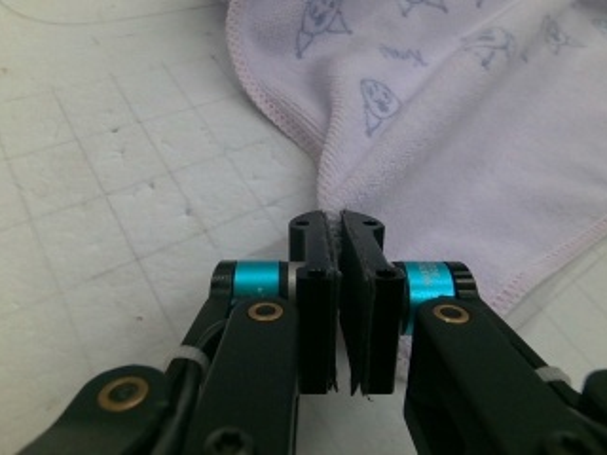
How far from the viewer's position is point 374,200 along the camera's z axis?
121mm

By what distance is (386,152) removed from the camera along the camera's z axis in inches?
5.04

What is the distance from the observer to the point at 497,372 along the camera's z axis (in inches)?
2.25

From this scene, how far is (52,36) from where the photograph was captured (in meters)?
0.149

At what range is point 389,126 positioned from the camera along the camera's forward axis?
0.139m

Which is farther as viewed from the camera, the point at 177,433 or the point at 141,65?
the point at 141,65

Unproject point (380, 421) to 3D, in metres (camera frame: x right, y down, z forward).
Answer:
(0.019, 0.048, 0.101)

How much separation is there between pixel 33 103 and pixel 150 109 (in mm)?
36

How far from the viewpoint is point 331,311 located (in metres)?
0.076

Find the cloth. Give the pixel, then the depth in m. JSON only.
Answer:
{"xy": [477, 122], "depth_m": 0.167}

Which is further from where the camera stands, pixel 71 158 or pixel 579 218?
pixel 579 218

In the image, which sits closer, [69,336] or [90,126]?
[69,336]

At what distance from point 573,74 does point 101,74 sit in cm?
22.1

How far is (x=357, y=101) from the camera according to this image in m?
0.141

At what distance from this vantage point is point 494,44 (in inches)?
7.05

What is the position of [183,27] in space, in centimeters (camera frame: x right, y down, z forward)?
(-5.0, -8.3, 16.9)

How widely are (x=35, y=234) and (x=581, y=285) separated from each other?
16.9 cm

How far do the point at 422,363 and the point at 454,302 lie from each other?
0.012 metres
